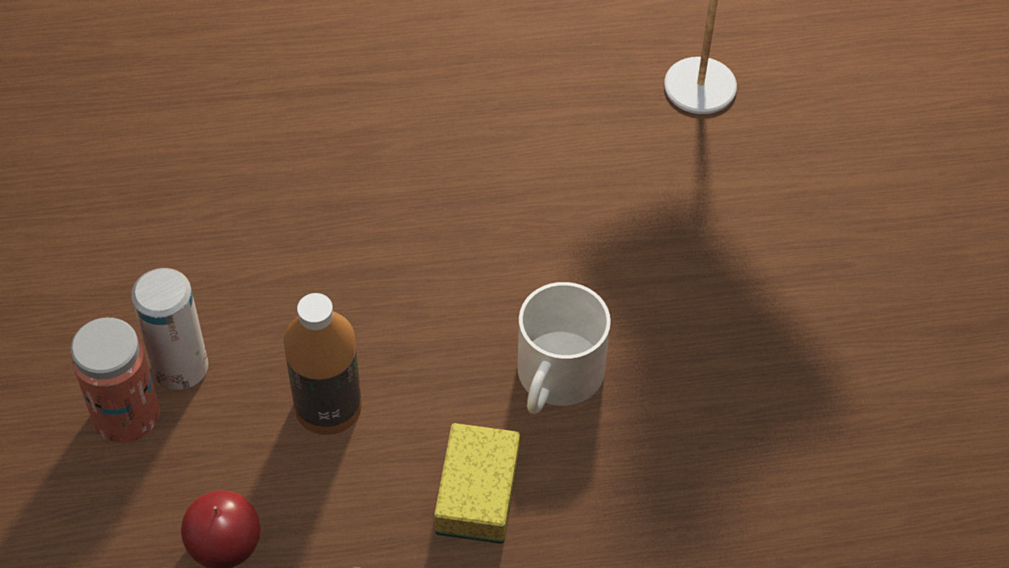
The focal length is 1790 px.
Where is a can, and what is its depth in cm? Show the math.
Pixel: (170, 328)
Opposite edges: (142, 336), (198, 322)
Span in the image = sqrt((198 - 142)^2 + (336 - 322)^2) = 58 px
Actual span: about 5.2 cm
Depth = focal length * actual span / span in the image = 1790 * 5.2 / 58 = 160.5 cm
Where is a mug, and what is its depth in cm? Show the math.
Pixel: (562, 332)
Opposite edges: (561, 405), (565, 283)
Span in the image = sqrt((565 - 561)^2 + (405 - 283)^2) = 122 px
Actual span: about 11.6 cm
Depth = focal length * actual span / span in the image = 1790 * 11.6 / 122 = 170.2 cm
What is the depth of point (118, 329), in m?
1.59
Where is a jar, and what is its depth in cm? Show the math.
Pixel: (114, 380)
Opposite edges: (81, 389), (149, 370)
Span in the image = sqrt((149 - 81)^2 + (389 - 370)^2) = 71 px
Actual span: about 6.2 cm
Depth = focal length * actual span / span in the image = 1790 * 6.2 / 71 = 156.3 cm
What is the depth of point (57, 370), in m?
1.71
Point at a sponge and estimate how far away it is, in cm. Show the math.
Pixel: (477, 484)
Opposite edges: (467, 539), (486, 427)
Span in the image = sqrt((486 - 467)^2 + (539 - 427)^2) = 114 px
Actual span: about 10.4 cm
Depth = focal length * actual span / span in the image = 1790 * 10.4 / 114 = 163.3 cm
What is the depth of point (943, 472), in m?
1.66
